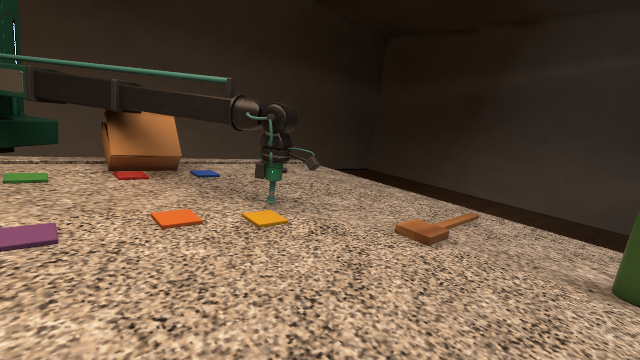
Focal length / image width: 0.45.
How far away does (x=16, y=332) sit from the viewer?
0.842ft

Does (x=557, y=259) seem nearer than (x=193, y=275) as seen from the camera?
No

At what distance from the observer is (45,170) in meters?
0.751

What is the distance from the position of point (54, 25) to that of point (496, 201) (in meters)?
7.661

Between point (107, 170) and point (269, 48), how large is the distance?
536.8 centimetres

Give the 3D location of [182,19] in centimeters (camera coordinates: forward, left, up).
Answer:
(450.9, 208.7, 243.6)

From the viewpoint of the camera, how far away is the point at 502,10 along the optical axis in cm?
532.8

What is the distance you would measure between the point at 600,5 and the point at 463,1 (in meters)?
2.022

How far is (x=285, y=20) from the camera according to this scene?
18.659 feet

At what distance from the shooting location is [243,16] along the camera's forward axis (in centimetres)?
512.5

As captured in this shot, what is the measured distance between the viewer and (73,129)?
12.931ft

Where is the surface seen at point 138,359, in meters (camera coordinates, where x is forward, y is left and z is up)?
(0.246, 0.150, -0.149)

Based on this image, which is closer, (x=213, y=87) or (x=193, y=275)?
(x=193, y=275)

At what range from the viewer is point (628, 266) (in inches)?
18.20

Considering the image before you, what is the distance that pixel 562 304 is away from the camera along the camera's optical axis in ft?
1.413

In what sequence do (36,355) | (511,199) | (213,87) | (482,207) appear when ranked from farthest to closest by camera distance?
(511,199) → (482,207) → (213,87) → (36,355)

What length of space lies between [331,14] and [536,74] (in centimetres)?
420.7

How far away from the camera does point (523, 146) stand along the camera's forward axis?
18.855 ft

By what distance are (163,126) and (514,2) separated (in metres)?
6.196

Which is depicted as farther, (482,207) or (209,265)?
(482,207)

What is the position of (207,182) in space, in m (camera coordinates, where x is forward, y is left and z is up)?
(0.849, 0.321, -0.007)

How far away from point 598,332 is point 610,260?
1.302 feet

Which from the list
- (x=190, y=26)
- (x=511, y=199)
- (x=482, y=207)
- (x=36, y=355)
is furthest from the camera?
(x=511, y=199)
